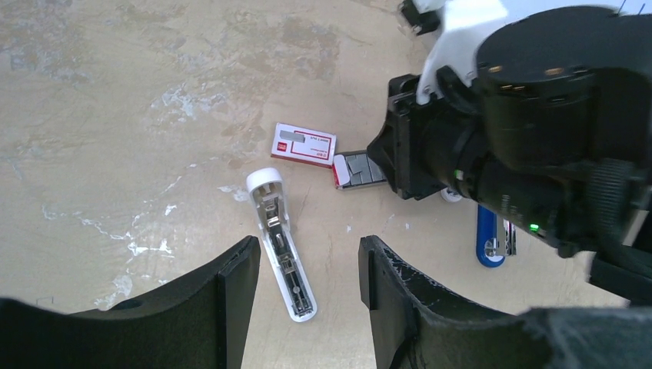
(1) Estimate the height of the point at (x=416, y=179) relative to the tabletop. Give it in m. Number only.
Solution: 0.129
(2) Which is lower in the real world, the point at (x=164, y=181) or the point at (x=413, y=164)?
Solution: point at (x=164, y=181)
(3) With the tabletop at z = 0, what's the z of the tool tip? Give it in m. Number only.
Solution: 0.216
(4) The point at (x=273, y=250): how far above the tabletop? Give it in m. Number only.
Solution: 0.022
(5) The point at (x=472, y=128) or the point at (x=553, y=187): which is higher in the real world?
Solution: point at (x=553, y=187)
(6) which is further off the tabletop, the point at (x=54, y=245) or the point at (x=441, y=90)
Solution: point at (x=441, y=90)
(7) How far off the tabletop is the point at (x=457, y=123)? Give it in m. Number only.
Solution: 0.176
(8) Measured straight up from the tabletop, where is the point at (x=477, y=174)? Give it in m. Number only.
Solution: 0.189
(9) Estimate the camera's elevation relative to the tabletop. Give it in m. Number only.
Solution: 0.364
